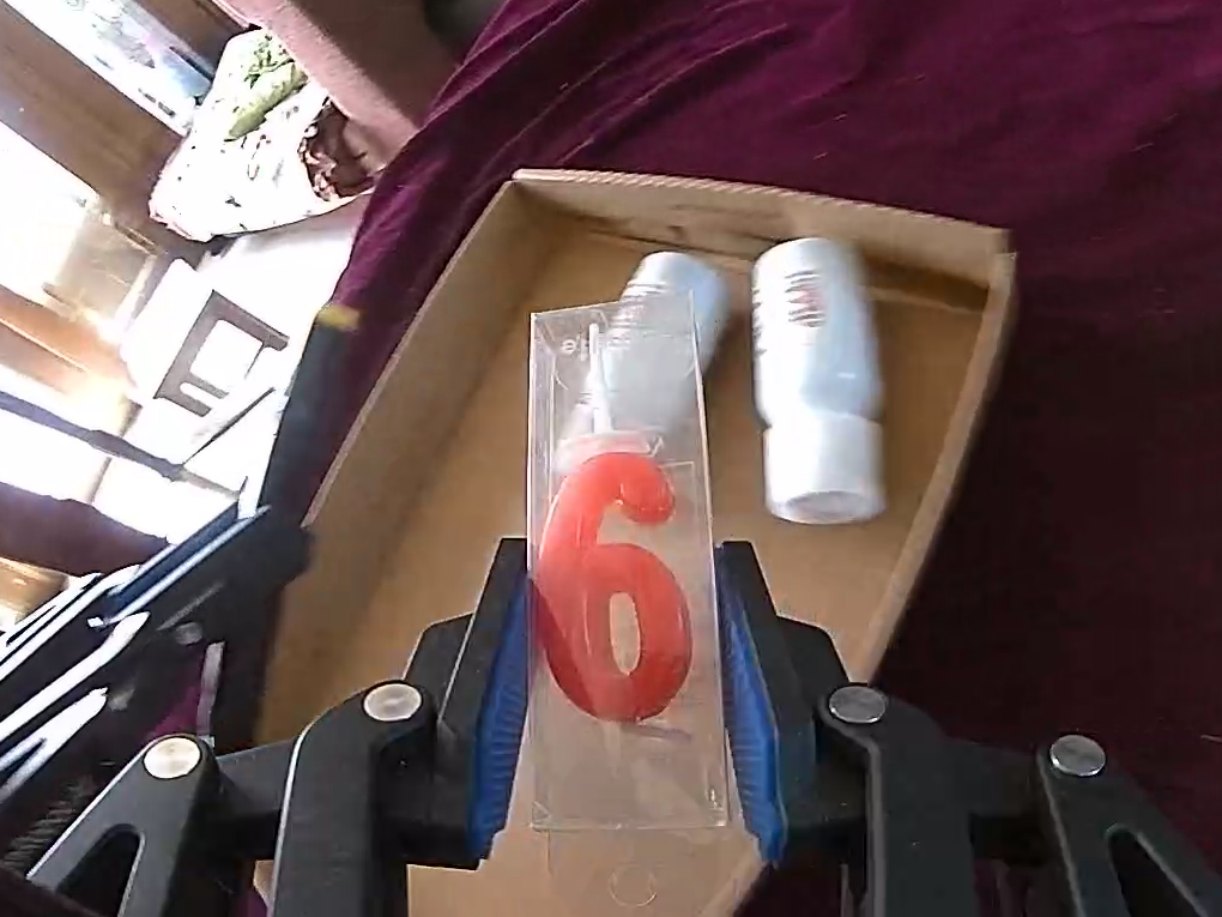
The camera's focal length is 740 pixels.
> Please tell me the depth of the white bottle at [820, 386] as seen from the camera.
18.0 cm
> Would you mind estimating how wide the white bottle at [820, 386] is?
3.3 cm
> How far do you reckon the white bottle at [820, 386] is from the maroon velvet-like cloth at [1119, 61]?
17.4 cm
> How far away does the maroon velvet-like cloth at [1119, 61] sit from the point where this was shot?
20.1 cm
